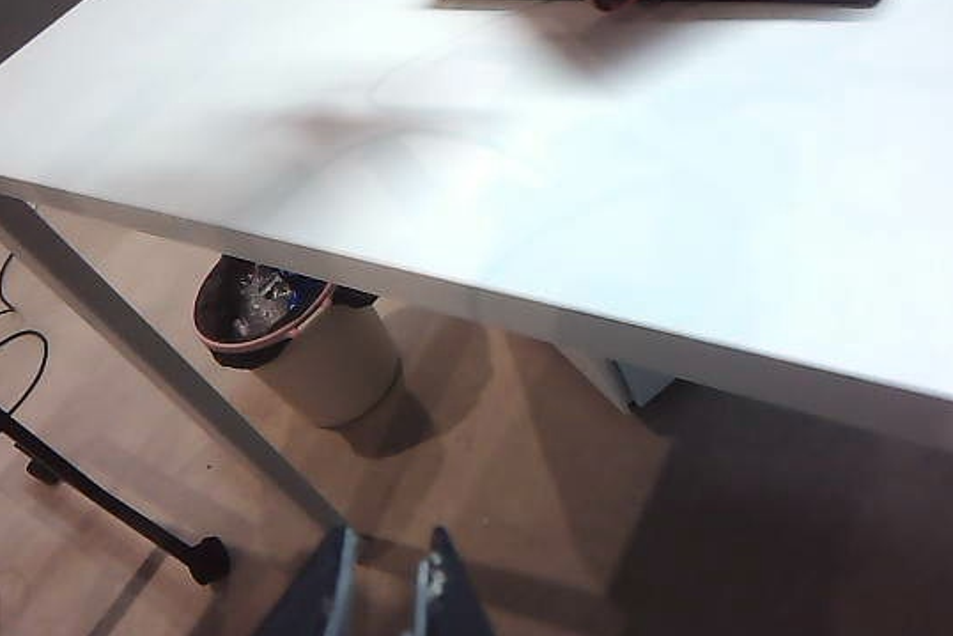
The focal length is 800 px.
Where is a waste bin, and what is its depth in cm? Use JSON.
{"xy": [312, 335], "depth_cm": 114.7}
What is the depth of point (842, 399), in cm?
21.5
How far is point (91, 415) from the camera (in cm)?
155.3
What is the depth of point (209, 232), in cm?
39.4
